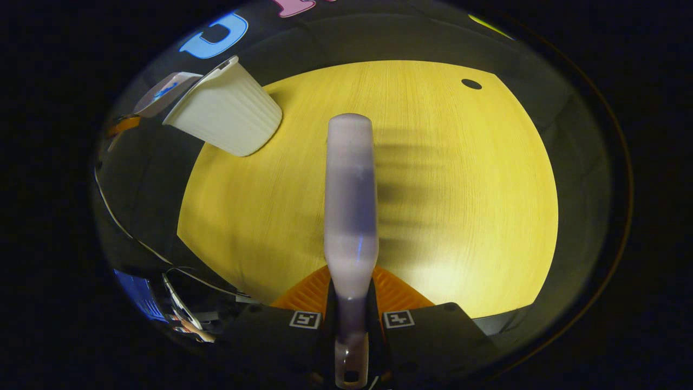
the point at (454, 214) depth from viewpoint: 16.4 cm
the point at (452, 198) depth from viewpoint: 16.8 cm
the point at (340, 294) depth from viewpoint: 9.4 cm
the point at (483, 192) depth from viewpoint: 15.8 cm
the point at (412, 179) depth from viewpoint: 18.6 cm
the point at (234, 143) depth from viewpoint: 23.1 cm
